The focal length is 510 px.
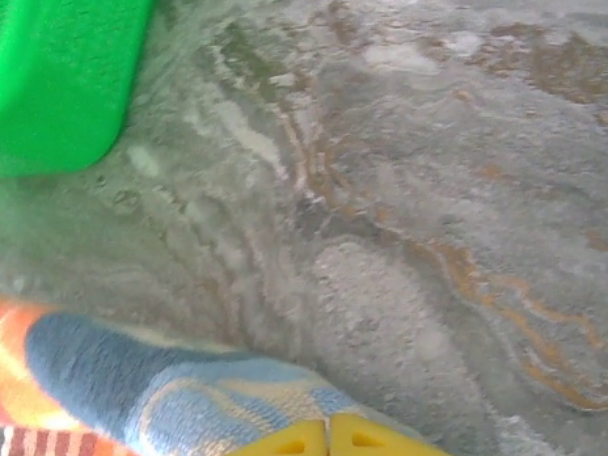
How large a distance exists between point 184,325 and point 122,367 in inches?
3.32

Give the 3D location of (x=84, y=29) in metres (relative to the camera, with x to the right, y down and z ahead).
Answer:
(-0.116, -0.105, 0.277)

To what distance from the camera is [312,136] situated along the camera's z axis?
25.5 centimetres

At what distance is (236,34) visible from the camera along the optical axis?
0.30 meters

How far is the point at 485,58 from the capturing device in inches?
8.85

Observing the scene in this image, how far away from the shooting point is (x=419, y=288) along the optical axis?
0.677ft

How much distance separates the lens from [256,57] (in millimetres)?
290

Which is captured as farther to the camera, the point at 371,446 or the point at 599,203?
the point at 599,203

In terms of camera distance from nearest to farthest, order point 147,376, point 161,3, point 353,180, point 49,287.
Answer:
point 147,376 → point 353,180 → point 49,287 → point 161,3

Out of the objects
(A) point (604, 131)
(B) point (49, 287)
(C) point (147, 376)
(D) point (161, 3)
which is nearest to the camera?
(C) point (147, 376)

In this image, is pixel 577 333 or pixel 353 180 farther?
pixel 353 180

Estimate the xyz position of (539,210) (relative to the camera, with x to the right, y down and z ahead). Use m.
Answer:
(0.091, -0.007, 0.194)

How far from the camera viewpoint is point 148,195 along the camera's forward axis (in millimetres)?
295

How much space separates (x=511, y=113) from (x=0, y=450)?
32.0 cm

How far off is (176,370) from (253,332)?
72mm

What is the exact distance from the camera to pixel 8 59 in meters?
0.22

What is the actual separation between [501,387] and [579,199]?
0.08 m

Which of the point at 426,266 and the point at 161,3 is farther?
the point at 161,3

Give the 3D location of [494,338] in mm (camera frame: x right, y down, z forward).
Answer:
(71, 42, 187)

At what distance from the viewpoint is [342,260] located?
0.743 feet

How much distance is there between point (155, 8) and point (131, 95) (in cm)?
6.4

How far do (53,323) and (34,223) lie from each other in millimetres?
168

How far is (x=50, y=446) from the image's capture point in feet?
0.82
